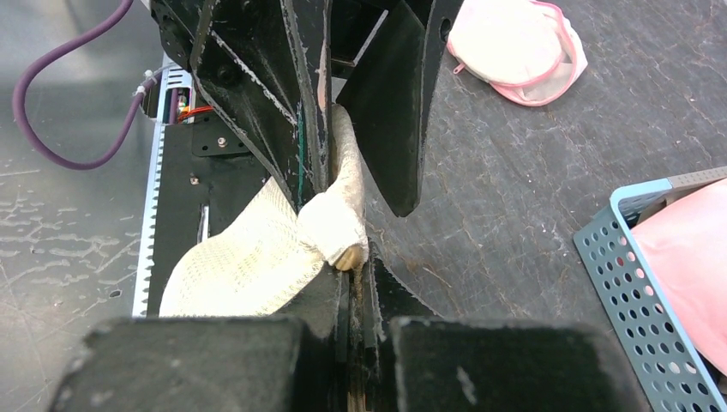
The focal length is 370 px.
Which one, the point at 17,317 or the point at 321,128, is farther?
the point at 17,317

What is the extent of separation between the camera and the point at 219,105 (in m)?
0.15

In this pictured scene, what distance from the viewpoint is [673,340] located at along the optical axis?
0.29 m

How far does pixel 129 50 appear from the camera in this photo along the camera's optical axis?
1.578ft

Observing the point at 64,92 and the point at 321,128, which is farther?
the point at 64,92

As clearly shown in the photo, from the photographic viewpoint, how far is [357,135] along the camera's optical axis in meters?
0.18

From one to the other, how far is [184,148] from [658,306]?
1.576ft

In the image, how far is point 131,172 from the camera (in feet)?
1.33

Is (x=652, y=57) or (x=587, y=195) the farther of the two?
(x=652, y=57)

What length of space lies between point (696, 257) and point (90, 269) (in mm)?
553

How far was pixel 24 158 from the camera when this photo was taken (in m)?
0.41

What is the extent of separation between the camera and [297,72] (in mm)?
121

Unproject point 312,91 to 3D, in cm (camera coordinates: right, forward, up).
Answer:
(-1.6, 11.9, 3.7)

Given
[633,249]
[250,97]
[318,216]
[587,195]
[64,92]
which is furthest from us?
[64,92]

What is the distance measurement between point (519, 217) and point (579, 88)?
21.8cm

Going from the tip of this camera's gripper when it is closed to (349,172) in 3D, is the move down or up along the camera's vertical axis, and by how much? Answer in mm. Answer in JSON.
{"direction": "up", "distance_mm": 29}

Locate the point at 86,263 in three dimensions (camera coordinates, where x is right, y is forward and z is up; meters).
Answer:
(-0.271, 0.362, -0.055)

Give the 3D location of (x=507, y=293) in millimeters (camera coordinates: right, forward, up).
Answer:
(146, 368, -86)

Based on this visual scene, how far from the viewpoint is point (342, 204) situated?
11.8 centimetres

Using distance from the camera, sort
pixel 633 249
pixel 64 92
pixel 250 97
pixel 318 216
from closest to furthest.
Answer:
1. pixel 318 216
2. pixel 250 97
3. pixel 633 249
4. pixel 64 92

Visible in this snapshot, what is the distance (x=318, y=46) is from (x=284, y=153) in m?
0.04

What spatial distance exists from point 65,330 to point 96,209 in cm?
12.2

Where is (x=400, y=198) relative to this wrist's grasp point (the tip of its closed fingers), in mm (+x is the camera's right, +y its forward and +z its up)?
(19, 14, 20)

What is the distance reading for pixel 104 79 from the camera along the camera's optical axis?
1.507 ft

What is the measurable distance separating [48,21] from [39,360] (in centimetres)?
44.5

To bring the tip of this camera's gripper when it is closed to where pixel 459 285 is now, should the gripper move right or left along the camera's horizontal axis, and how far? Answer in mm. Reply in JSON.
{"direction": "right", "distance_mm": 100}

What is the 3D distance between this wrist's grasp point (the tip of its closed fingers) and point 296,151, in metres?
0.05
